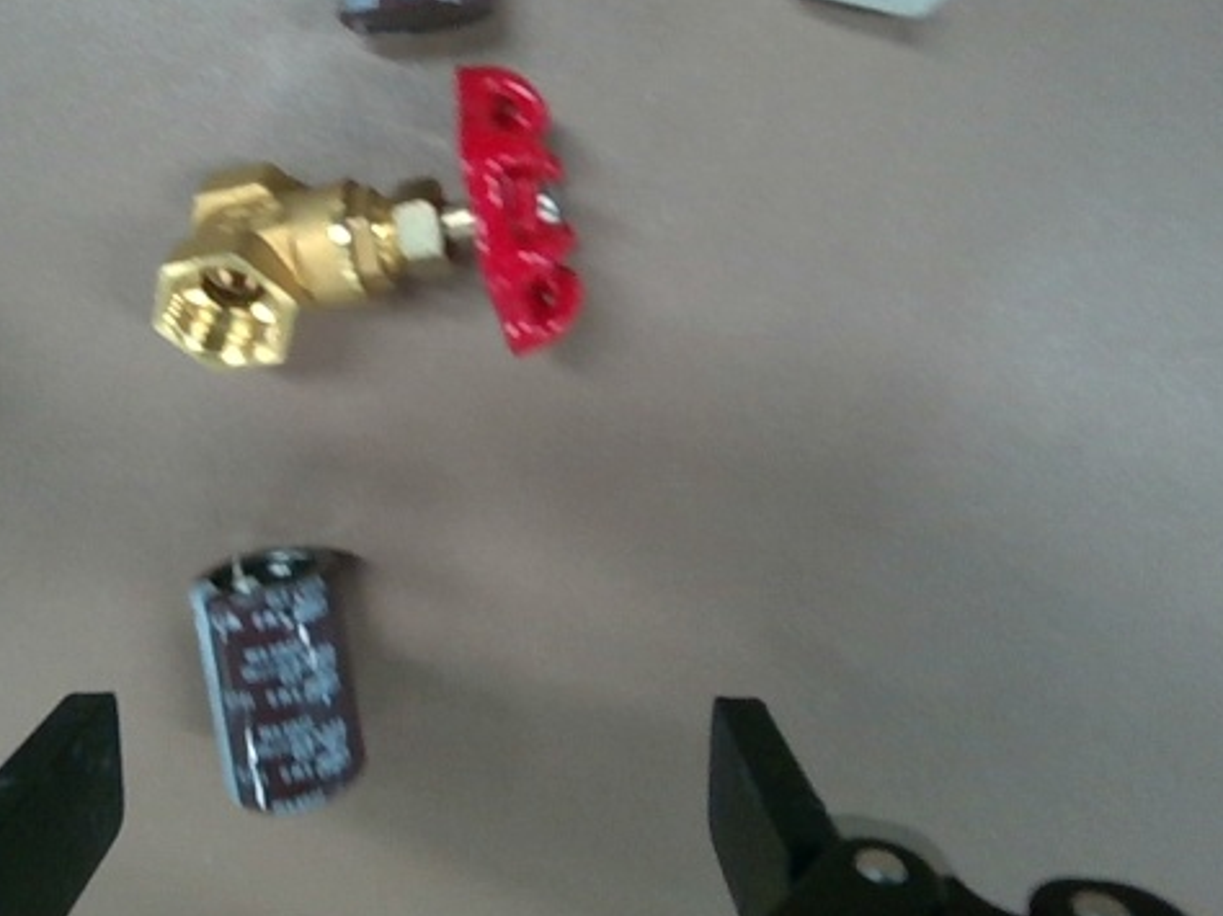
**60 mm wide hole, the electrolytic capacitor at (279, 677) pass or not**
Yep

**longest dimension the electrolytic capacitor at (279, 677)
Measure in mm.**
52

